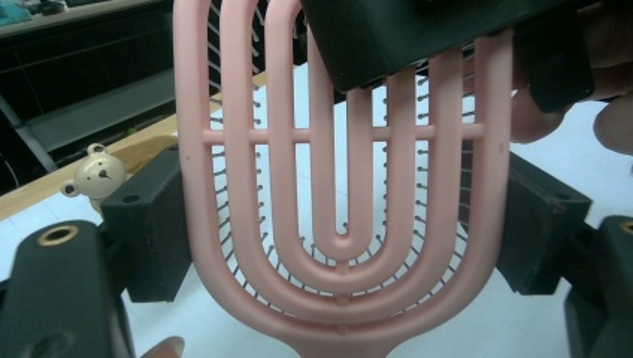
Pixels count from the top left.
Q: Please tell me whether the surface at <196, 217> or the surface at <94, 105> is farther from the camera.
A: The surface at <94, 105> lies farther out.
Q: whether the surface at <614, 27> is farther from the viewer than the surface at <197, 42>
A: Yes
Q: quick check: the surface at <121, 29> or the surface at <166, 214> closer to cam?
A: Should be the surface at <166, 214>.
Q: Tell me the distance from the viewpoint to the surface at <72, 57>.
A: The depth is 138.8 centimetres.
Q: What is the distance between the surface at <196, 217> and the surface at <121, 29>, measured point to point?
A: It's about 181.2 centimetres.
